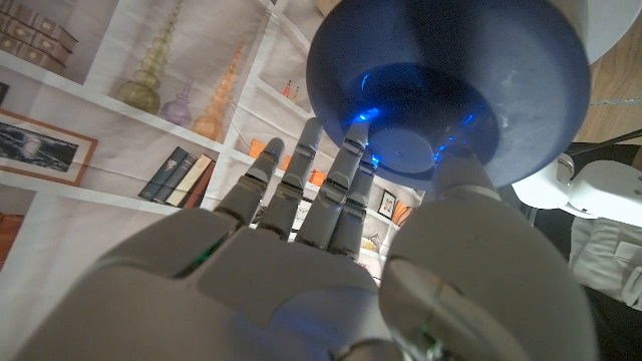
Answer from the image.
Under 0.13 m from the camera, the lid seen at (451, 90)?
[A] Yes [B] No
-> [A]
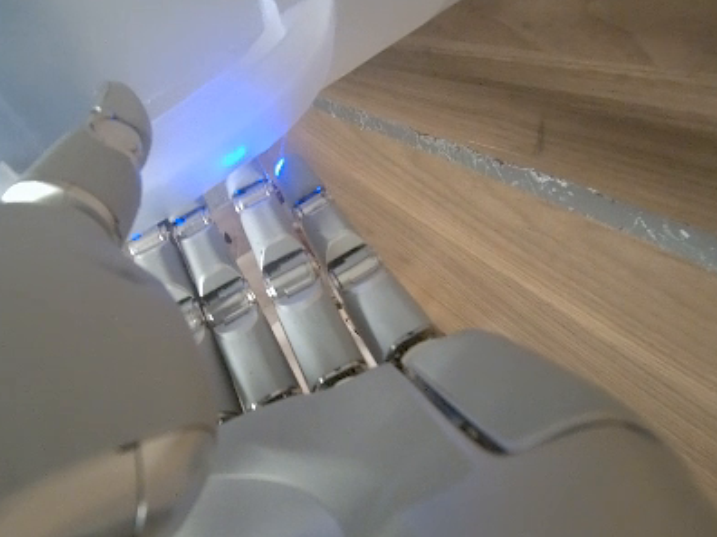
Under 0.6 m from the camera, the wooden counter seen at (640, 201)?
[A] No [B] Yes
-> [B]
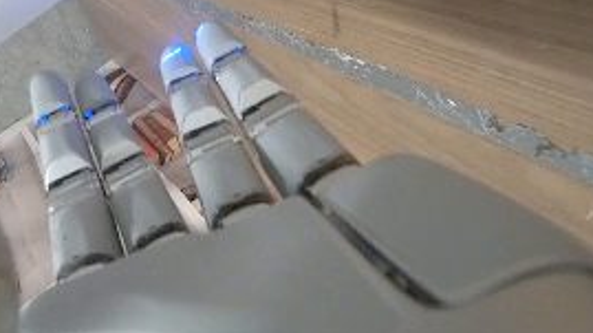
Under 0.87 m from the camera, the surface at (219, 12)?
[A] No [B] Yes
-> [B]
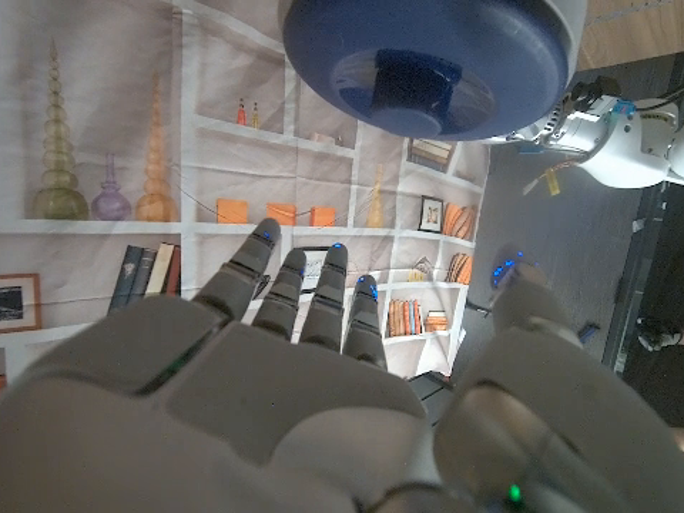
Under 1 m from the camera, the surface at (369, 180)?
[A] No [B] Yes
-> [B]
